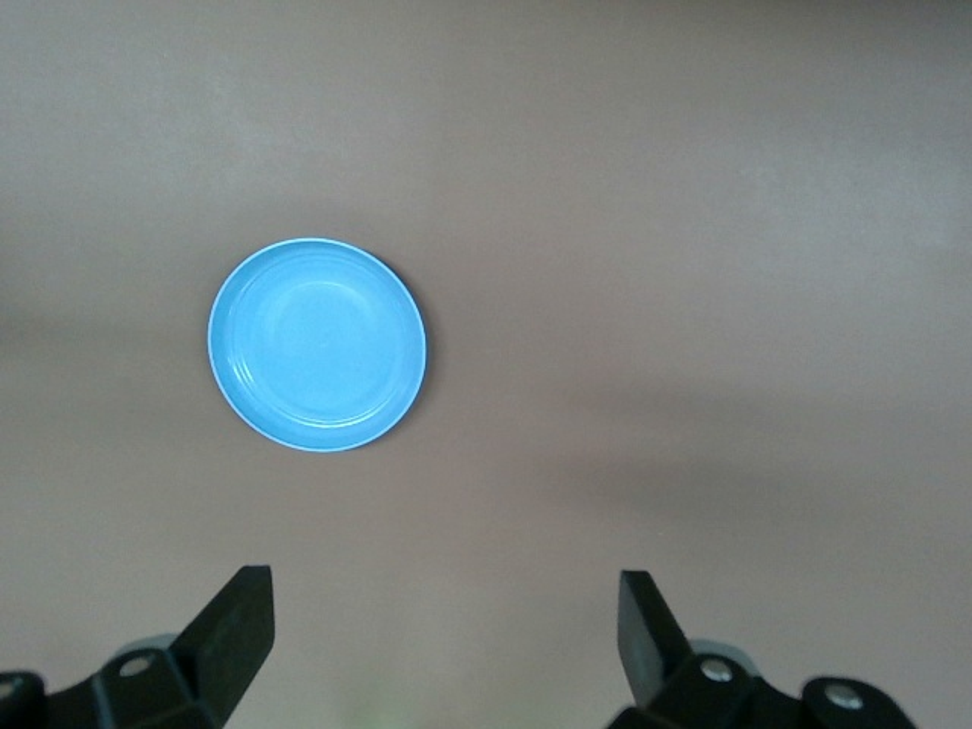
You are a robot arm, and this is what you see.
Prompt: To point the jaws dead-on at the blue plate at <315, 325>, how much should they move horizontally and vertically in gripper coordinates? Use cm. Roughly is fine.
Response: Left by 15 cm, up by 5 cm.

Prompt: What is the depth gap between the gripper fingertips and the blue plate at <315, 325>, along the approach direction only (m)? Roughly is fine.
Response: Approximately 0.40 m.

